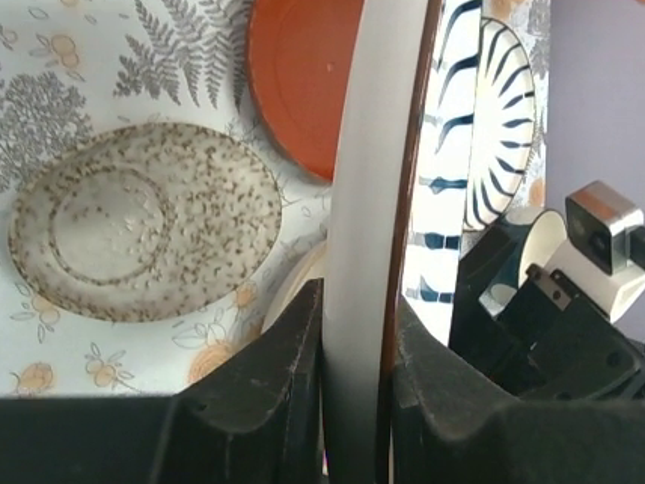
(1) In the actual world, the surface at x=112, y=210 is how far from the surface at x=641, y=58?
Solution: 589mm
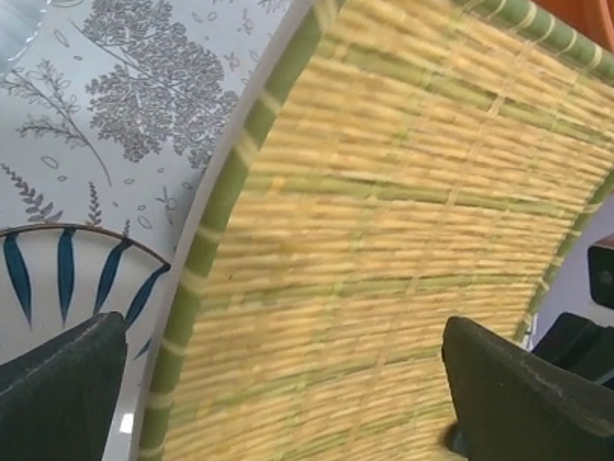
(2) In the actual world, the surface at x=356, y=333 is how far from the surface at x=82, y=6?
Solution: 210mm
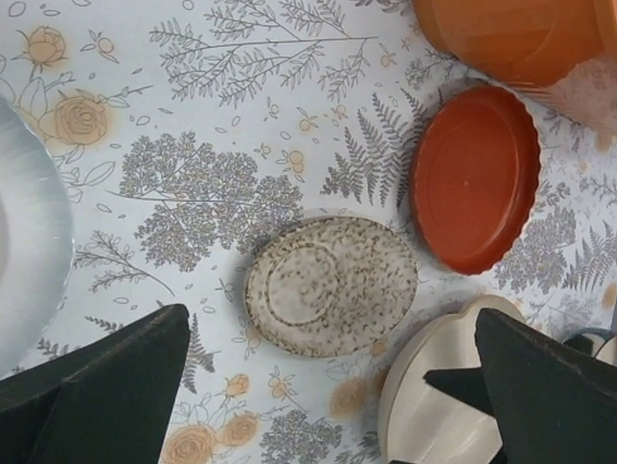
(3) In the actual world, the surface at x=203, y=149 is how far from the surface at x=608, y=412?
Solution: 289mm
